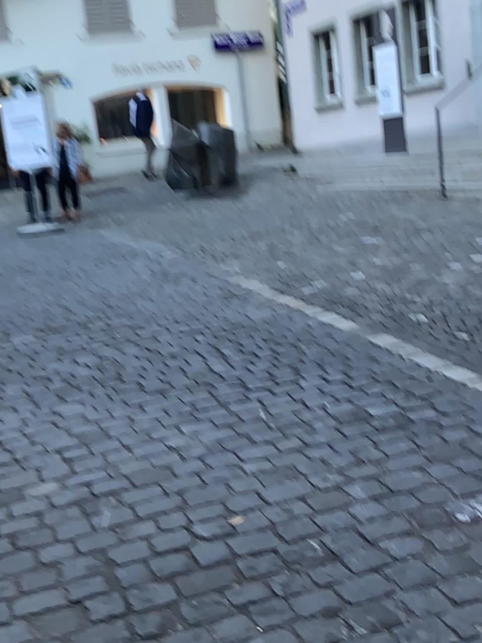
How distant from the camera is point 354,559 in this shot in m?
2.37

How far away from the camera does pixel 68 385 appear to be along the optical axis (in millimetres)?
4006

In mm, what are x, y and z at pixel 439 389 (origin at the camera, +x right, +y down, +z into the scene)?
(884, 300, 3589)

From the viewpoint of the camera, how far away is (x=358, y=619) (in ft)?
6.90

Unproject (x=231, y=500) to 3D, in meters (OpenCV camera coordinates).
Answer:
(-0.03, 0.61, 2.75)

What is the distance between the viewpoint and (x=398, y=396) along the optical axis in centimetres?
354

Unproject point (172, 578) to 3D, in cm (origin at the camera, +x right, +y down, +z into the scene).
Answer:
(-20, 74, 233)

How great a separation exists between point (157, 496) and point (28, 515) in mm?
451

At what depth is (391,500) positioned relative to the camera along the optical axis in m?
2.68

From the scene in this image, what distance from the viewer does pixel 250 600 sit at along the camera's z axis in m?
2.21

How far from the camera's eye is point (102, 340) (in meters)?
4.70

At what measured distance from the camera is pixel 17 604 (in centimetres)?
225

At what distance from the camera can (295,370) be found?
3954 millimetres
